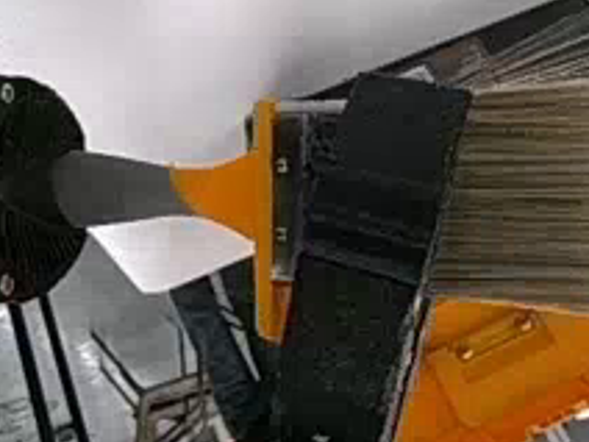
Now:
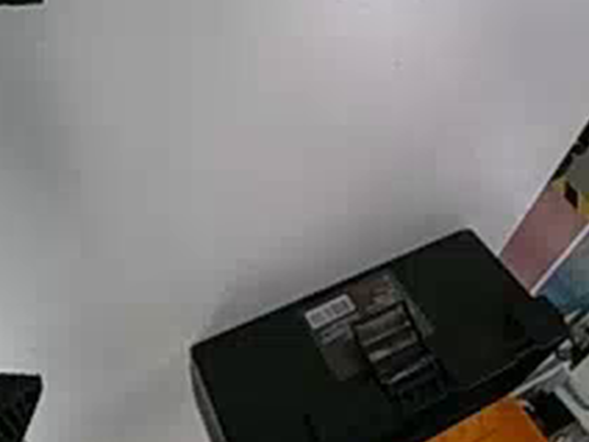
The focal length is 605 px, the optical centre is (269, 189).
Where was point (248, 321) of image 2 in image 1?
[310, 92]
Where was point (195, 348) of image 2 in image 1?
[251, 121]
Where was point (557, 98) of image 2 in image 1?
out of view
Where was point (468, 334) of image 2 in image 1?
hidden
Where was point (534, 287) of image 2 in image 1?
out of view
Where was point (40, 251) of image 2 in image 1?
out of view
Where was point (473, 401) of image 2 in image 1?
hidden
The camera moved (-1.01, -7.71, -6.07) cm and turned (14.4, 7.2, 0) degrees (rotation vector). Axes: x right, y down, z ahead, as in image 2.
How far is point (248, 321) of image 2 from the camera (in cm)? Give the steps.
Match in image 1: (310, 92)
Lens distortion: small
Without the rotation = (310, 92) rotated by (-14.4, -7.2, 0) degrees = (233, 245)
Parallax in y = 245 - 321 = -76 px
Pixels from centre = 245 - 189 = 56 px
Depth = (focal length × move down - pixels from centre × move ahead) / parallax = (605 × (-7.71) - 56 × (-6.07)) / (-76) = (-4664.55 - (-339.92)) / (-76) = -4324.63 / (-76) = 56.9 cm
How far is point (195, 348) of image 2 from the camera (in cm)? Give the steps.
Match in image 1: (251, 121)
Lens distortion: small
Without the rotation = (251, 121) rotated by (-14.4, -7.2, 0) degrees = (174, 274)
Parallax in y = 274 - 348 = -74 px
Pixels from centre = 274 - 189 = 85 px
Depth = (focal length × move down - pixels from centre × move ahead) / parallax = (605 × (-7.71) - 85 × (-6.07)) / (-74) = (-4664.55 - (-515.95)) / (-74) = -4148.6 / (-74) = 56.1 cm
